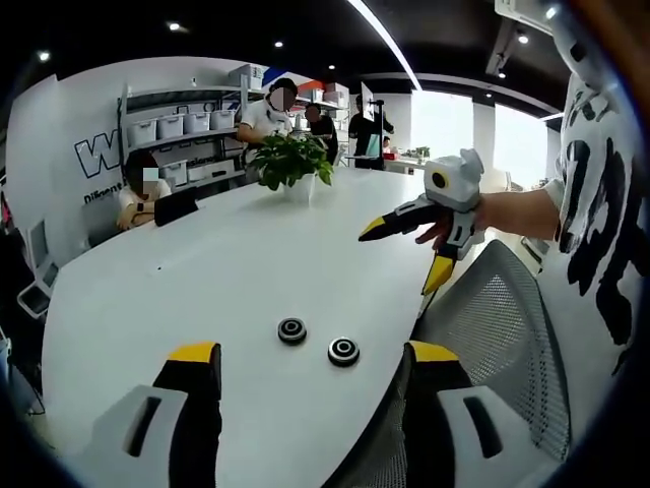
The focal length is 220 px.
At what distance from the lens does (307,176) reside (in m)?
0.892

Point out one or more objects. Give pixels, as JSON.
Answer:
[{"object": "mesh chair", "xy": [489, 337]}]

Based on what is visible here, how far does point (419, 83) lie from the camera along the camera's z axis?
373.9 centimetres

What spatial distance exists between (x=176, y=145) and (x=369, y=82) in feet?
16.049

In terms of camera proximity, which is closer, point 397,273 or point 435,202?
point 435,202

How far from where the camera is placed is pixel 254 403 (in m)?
0.209

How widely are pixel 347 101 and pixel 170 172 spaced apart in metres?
4.156

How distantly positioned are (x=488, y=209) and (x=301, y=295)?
35.5 cm

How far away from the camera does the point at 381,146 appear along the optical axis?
1.958 m

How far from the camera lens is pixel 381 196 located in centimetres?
102.2

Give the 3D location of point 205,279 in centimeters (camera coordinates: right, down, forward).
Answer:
(-26.8, 7.3, 44.2)

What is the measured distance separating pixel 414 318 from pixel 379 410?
0.583 ft

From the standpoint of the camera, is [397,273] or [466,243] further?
[397,273]

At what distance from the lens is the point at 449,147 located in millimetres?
4114

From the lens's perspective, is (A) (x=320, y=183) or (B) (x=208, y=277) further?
(A) (x=320, y=183)

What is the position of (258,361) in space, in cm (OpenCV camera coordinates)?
(-9.1, 16.4, 26.8)

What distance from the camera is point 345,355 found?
10.37 inches

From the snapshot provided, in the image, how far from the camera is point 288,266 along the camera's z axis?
48.7 centimetres
